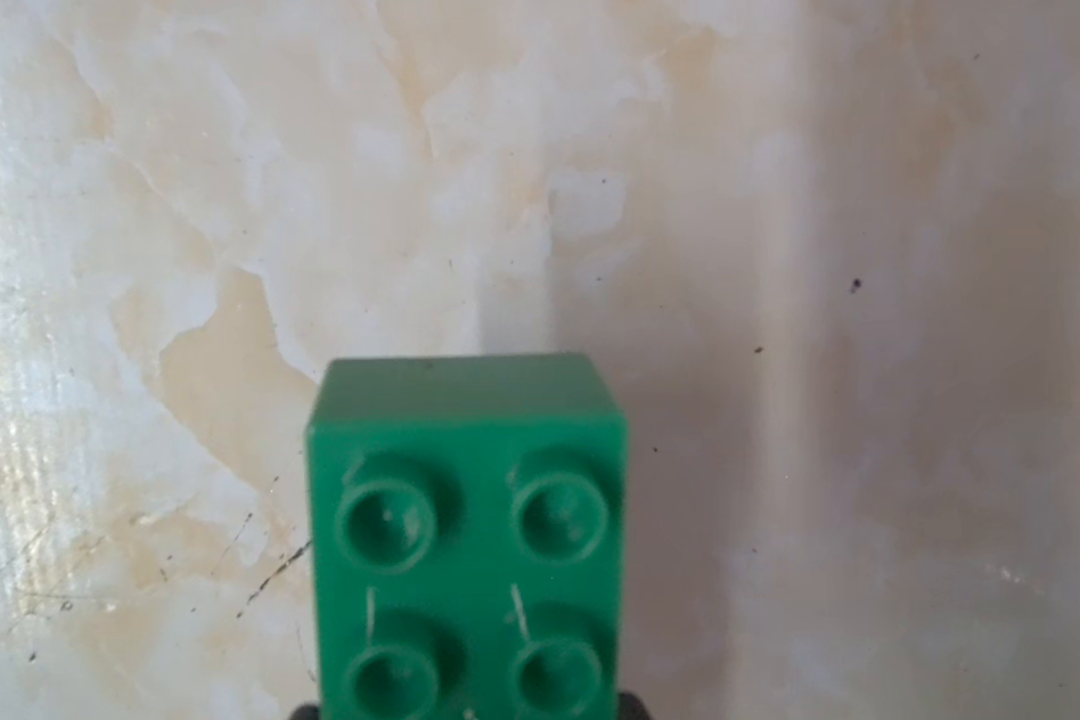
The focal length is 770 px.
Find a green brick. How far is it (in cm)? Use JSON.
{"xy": [464, 457], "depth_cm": 7.9}
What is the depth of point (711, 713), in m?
0.19
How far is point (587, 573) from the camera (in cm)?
8.2
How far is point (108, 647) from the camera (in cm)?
16.2
